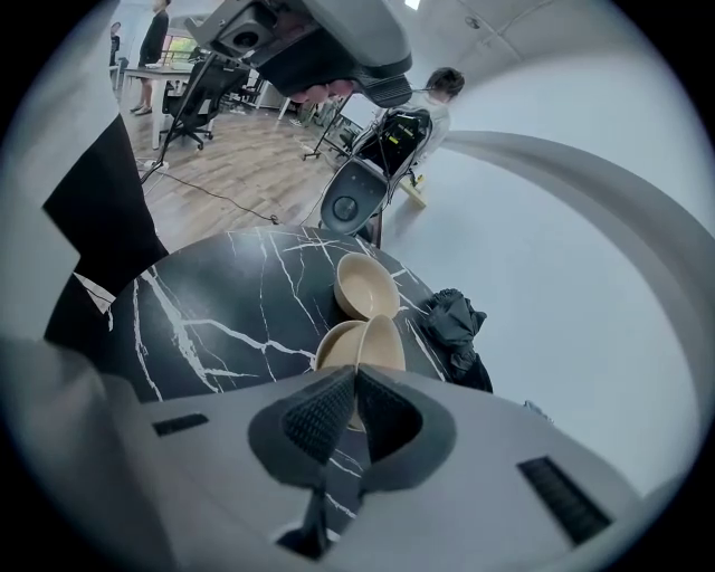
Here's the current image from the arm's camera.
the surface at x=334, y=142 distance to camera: 2.837m
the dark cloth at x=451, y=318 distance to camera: 0.336m
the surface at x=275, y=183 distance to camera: 1.484m
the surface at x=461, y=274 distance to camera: 0.739m
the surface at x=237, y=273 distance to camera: 0.187m
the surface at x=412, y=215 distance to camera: 1.497m
